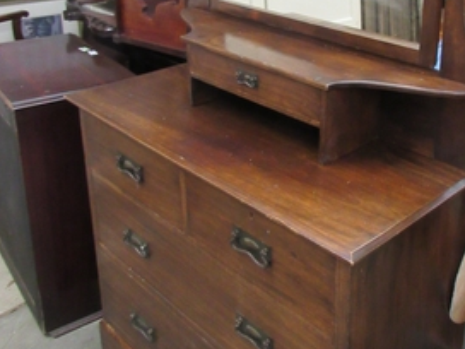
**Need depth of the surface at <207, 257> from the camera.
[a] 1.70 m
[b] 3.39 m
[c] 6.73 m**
a

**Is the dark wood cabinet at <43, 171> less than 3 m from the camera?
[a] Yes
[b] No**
a

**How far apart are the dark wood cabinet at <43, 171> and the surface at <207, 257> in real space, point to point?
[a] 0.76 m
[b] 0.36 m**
a

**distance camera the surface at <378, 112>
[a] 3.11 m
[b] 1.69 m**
b

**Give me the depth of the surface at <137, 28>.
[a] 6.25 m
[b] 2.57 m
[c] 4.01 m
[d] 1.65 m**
b

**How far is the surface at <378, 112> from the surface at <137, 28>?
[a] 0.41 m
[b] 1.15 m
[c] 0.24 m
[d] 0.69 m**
b

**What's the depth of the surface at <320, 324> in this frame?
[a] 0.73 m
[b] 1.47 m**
b

